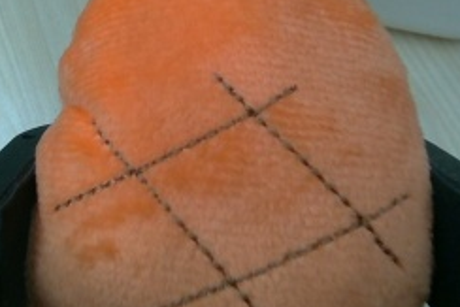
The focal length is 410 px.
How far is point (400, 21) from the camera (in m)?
0.223
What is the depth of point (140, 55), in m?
0.061
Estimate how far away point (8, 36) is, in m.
0.243
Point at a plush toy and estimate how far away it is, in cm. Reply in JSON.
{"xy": [229, 145], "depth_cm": 5.6}
